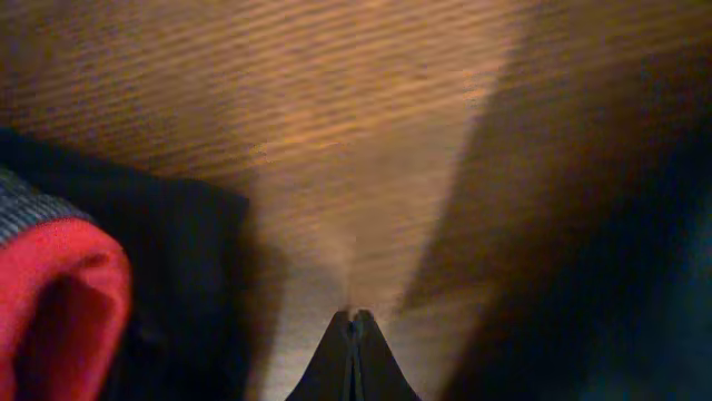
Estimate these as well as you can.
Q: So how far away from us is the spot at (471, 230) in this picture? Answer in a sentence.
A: The camera's distance to the spot at (471, 230) comes out to 0.095 m.
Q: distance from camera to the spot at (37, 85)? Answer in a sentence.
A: In camera coordinates, the spot at (37, 85) has a depth of 0.103 m.
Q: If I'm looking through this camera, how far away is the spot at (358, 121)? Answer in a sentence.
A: The spot at (358, 121) appears at a camera distance of 0.095 m.
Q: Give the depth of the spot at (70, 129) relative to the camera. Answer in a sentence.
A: From the viewpoint of this photo, the spot at (70, 129) is 0.104 m away.
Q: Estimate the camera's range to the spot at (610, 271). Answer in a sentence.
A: The camera sees the spot at (610, 271) at a depth of 0.091 m.
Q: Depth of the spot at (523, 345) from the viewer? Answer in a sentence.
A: As far as I can tell, the spot at (523, 345) is 0.097 m from the camera.
